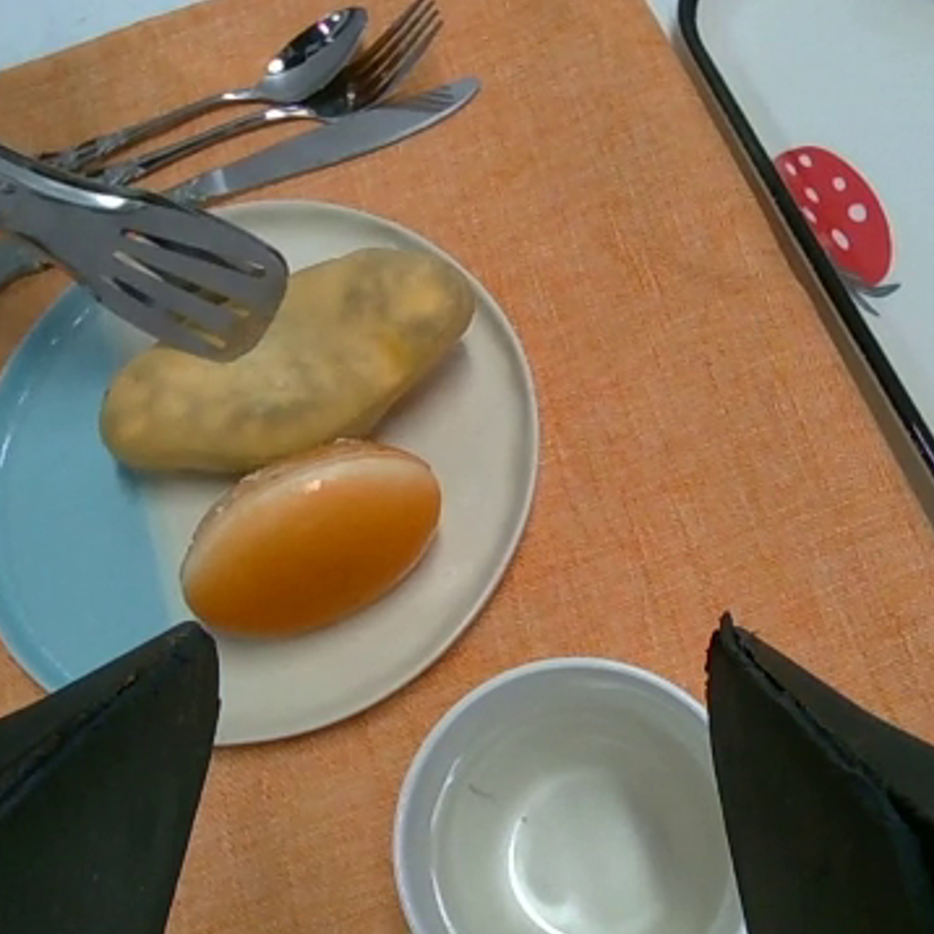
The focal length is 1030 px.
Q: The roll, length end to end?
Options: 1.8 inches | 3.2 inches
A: 3.2 inches
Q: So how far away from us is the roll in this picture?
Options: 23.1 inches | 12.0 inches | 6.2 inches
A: 12.0 inches
